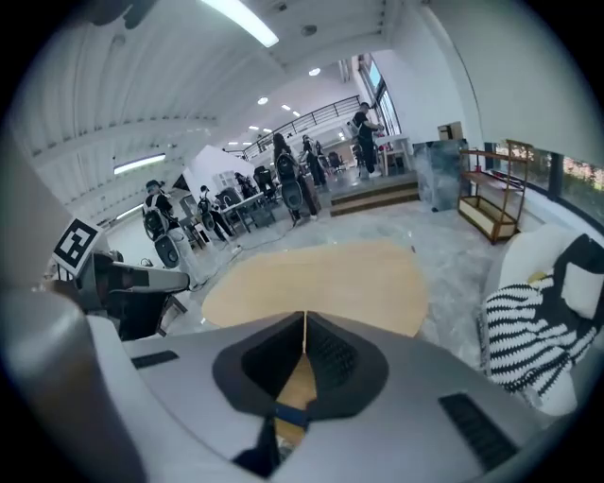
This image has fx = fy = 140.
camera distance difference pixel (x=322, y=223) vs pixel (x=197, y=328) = 108.5 cm
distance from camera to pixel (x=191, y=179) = 356.1 cm
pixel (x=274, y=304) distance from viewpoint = 48.9 cm
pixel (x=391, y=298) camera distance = 33.6 cm
